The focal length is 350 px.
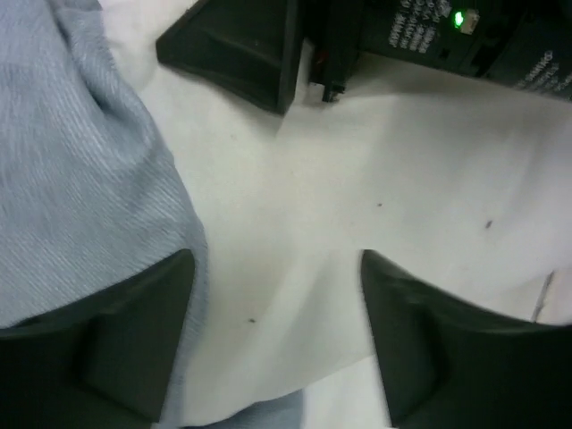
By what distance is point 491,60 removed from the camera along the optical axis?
142 millimetres

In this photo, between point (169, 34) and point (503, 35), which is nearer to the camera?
point (503, 35)

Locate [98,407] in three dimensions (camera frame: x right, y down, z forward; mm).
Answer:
(-43, 43, 79)

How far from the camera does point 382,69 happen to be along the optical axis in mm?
188

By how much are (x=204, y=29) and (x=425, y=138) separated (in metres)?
0.13

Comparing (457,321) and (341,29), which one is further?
(341,29)

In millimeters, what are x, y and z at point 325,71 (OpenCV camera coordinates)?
(16, -65, 153)

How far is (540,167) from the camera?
0.696ft

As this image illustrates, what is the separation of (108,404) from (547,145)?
248mm

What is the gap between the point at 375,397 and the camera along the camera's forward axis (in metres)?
0.38

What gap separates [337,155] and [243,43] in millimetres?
77

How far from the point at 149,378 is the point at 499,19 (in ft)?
0.58

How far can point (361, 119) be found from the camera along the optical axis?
7.74 inches

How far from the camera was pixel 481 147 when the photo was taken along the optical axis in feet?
0.66

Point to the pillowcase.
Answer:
(80, 179)

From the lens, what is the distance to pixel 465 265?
0.24 metres

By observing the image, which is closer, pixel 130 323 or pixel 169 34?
pixel 130 323

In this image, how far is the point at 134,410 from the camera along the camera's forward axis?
95 millimetres
